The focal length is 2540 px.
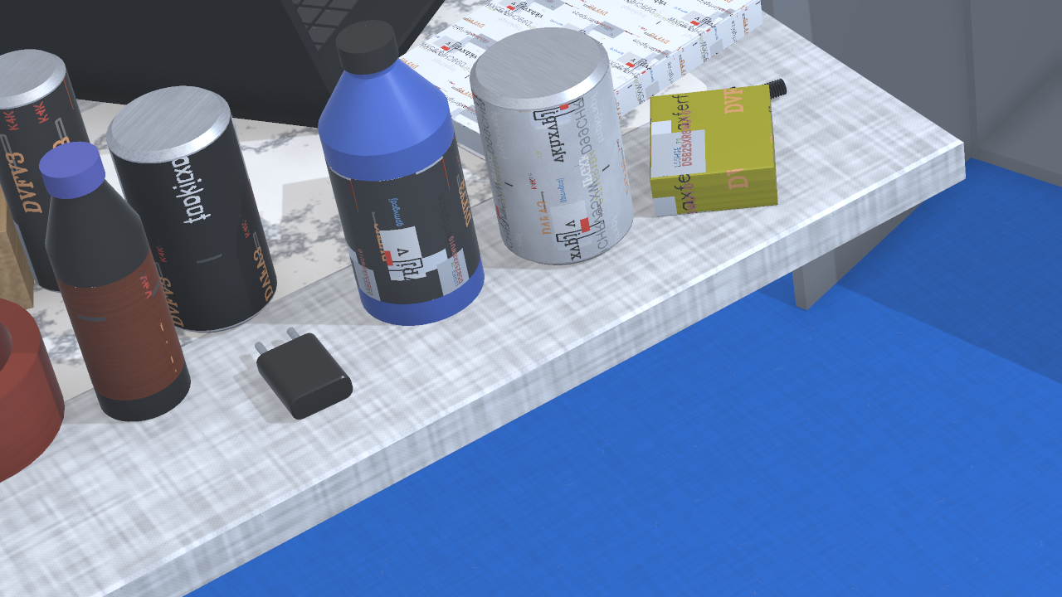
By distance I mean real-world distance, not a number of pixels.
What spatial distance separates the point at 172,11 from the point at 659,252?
1.045 feet

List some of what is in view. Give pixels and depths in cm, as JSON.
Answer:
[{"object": "bottle", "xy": [398, 184], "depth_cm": 129.6}]

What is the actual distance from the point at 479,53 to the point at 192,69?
0.558ft

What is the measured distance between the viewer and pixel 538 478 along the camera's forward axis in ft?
8.197

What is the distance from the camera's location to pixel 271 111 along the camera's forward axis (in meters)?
1.514

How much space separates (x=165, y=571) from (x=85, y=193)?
0.621ft

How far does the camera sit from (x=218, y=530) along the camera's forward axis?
4.110ft

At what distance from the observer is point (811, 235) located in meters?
1.378

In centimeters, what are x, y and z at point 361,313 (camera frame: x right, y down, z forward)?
(-9.1, 0.8, 136.9)

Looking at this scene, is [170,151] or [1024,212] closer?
[170,151]

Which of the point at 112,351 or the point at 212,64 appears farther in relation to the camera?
the point at 212,64

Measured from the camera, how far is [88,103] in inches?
62.01

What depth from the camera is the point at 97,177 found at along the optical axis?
1.249 metres

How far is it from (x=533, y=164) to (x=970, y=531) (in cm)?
113.6

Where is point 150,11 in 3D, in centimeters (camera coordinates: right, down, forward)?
(-21.9, -16.5, 146.2)

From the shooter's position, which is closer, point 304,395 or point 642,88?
point 304,395

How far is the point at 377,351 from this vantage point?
1.341m

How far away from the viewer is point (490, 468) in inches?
99.23
